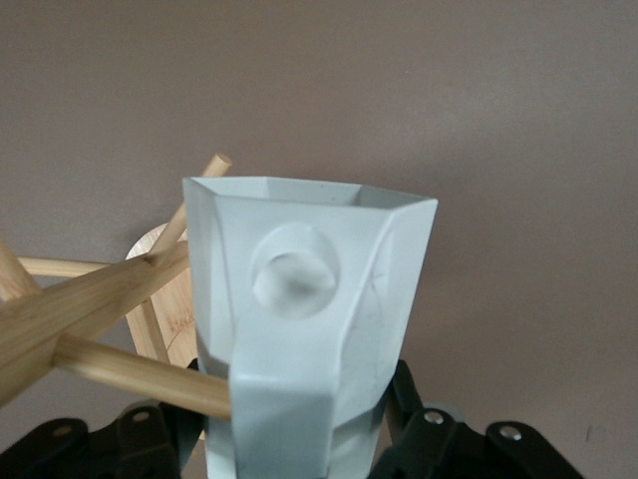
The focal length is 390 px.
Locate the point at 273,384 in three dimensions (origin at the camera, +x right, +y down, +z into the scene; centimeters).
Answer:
(-1.4, 4.2, 11.5)

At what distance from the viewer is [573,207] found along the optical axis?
425mm

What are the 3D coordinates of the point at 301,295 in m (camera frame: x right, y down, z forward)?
(-0.006, 0.016, 0.120)

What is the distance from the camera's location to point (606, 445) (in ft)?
1.496

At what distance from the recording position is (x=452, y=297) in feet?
1.344

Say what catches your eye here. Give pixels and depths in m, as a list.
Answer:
- cup (304, 329): 0.119 m

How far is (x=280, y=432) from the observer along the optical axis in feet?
0.409

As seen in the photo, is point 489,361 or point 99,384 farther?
point 489,361

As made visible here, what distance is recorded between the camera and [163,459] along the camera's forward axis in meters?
0.087

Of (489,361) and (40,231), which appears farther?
(489,361)

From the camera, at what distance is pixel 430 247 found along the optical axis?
40.1 cm

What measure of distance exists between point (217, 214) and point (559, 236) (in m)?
0.430

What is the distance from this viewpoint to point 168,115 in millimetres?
350

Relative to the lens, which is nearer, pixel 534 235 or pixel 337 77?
pixel 337 77

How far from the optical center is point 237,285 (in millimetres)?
117

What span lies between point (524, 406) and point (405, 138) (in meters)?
0.328

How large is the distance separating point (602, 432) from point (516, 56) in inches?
17.37

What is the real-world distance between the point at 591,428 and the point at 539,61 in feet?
1.383
